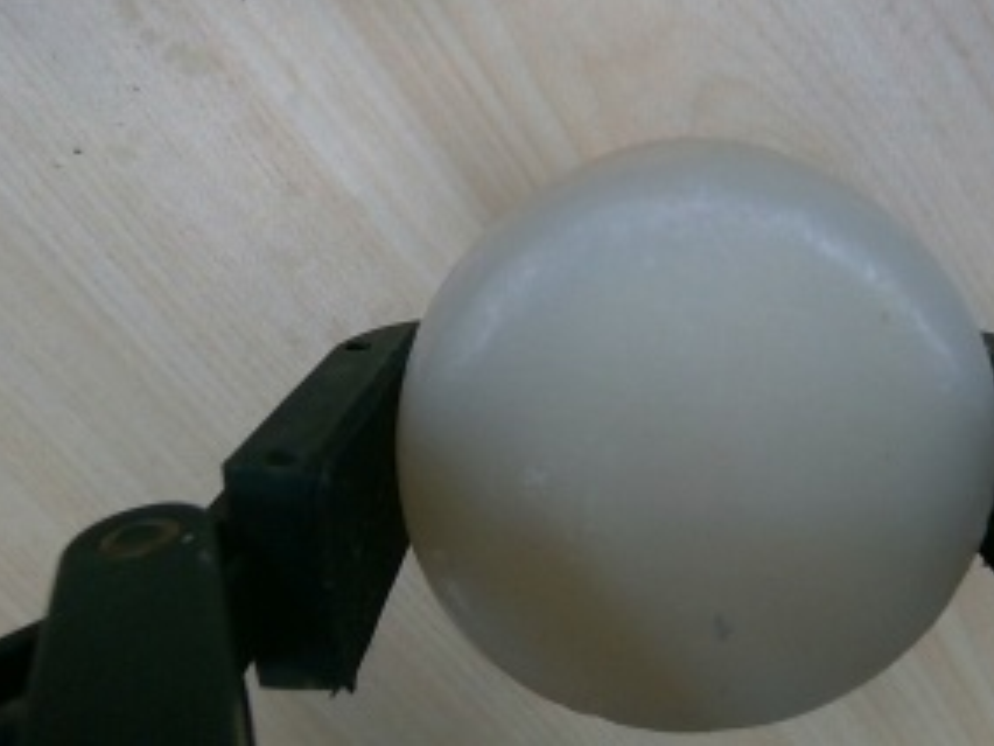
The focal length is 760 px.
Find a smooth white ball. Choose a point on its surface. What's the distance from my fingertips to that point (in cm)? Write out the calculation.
Where the fingertips would meet: pixel (671, 369), depth ≈ 11.2 cm
Smooth white ball: pixel (698, 436), depth ≈ 7.4 cm
Ahead = object depth − fingertip depth = 7.4 − 11.2 = -3.8 cm
Right of the fingertips ≈ 0.0 cm
Down from the fingertips ≈ 0.4 cm
Total distance = √(ahead² + right² + down²) = √((-3.8)² + 0.0² + 0.4²) = 3.8 cm
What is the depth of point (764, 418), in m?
0.074
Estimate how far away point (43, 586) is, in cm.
16.0
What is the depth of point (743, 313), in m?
0.073
